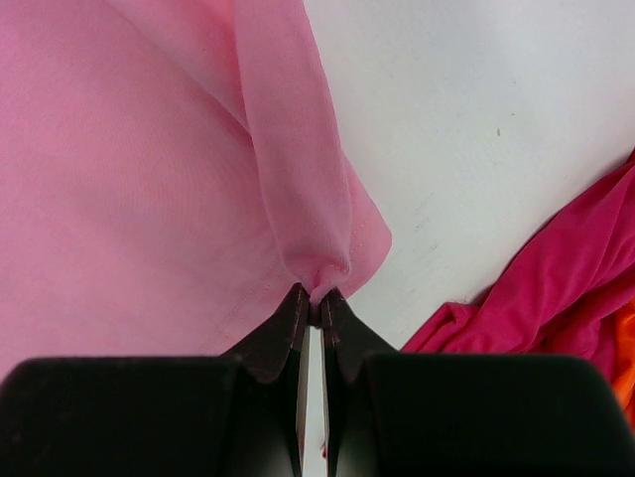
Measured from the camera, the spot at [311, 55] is 131 millimetres away.
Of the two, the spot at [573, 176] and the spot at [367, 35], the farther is the spot at [573, 176].
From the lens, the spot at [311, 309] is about 116 millimetres away.
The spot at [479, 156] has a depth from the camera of 212 millimetres.
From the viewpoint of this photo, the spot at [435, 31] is 166 millimetres away.
